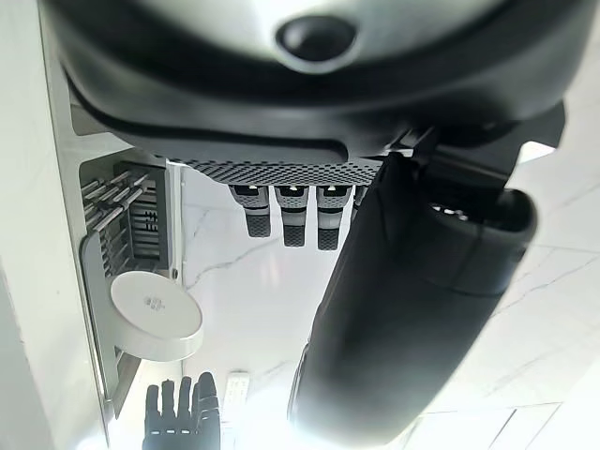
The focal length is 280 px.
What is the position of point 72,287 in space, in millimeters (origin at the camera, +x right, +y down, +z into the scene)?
(-225, 49, 264)

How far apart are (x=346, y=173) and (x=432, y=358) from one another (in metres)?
0.063

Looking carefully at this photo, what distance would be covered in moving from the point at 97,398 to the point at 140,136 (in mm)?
401

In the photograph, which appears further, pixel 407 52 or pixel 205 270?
pixel 205 270

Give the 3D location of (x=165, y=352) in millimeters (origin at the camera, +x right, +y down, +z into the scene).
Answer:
(-199, 158, 383)

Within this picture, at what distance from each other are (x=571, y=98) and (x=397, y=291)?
0.918 meters

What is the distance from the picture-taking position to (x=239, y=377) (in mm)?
918

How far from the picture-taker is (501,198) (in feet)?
0.197

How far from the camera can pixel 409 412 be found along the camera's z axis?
0.076 m

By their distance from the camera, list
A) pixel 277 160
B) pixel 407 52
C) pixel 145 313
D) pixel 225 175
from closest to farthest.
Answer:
pixel 407 52, pixel 277 160, pixel 225 175, pixel 145 313

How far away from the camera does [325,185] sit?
0.122 metres

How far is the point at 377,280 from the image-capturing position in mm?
65

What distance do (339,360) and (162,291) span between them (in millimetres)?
449

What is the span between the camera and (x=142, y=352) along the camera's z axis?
0.372m

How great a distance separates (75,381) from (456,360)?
367mm

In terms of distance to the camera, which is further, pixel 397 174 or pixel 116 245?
pixel 116 245

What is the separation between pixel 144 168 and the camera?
18.86 inches

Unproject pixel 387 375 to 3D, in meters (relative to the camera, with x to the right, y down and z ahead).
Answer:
(0.019, 0.036, 0.073)

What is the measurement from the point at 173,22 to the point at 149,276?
1.595 feet

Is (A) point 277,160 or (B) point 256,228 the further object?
(B) point 256,228

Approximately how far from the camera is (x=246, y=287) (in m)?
0.783

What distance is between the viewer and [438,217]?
0.057 m

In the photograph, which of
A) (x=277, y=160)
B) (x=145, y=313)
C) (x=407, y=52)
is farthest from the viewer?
(x=145, y=313)
